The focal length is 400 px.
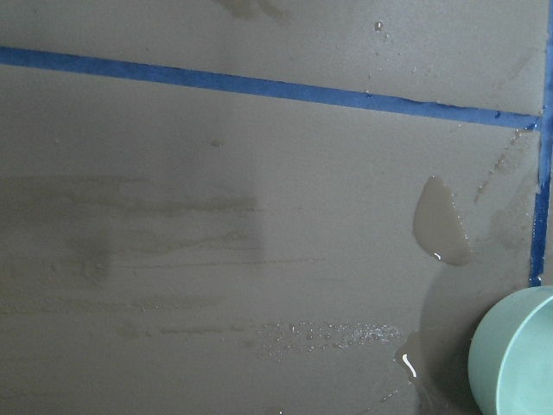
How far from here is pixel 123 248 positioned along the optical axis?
22.8 cm

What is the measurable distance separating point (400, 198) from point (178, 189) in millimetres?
136

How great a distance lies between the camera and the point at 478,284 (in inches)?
10.27

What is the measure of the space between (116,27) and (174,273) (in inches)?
5.65

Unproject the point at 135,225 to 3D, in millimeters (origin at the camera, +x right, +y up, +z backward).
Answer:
(-81, -9, -229)

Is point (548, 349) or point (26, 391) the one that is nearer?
point (26, 391)

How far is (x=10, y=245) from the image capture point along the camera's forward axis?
219 mm

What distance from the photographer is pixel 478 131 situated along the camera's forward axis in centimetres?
26.0

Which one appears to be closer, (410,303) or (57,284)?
(57,284)

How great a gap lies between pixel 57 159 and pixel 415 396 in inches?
10.14

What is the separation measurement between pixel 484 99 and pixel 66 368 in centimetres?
30.1

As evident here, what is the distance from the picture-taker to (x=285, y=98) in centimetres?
24.1

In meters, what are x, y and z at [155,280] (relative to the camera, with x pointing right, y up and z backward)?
(-0.070, -0.041, -0.231)

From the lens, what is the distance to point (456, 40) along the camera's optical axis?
257 mm

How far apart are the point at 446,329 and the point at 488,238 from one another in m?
0.066

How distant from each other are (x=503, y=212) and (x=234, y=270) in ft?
0.585

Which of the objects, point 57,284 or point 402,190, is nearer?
point 57,284

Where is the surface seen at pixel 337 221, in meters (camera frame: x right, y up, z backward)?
(0.037, -0.007, -0.247)

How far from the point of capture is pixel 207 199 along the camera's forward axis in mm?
235

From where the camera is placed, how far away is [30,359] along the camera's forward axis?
221 mm

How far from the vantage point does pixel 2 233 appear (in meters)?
0.219
